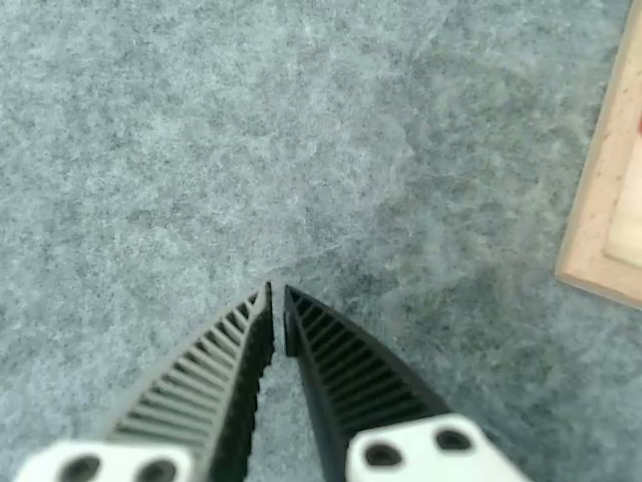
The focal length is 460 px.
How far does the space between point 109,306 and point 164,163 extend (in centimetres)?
4.6

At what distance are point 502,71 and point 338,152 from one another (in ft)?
0.192

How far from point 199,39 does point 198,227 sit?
0.209 ft

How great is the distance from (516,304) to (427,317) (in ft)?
0.085

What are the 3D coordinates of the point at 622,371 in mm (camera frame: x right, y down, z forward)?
(88, 38, 129)

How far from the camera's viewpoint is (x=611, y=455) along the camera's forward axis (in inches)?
4.91

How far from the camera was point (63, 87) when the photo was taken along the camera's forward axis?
0.486 feet

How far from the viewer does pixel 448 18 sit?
5.91 inches

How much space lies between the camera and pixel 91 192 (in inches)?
5.60

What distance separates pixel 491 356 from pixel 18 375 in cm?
13.6

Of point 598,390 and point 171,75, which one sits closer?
point 598,390

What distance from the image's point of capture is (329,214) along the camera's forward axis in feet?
0.458

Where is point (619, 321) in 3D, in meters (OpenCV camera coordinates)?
(0.089, 0.025, 0.132)

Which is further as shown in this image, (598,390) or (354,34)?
(354,34)

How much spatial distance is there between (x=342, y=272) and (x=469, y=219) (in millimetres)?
42

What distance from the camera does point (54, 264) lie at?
13.7 centimetres

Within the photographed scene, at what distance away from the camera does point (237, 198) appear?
0.464ft

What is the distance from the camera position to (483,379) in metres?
0.130

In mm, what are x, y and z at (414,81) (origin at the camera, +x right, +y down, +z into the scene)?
(34, -49, 147)

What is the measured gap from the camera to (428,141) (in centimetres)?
14.3
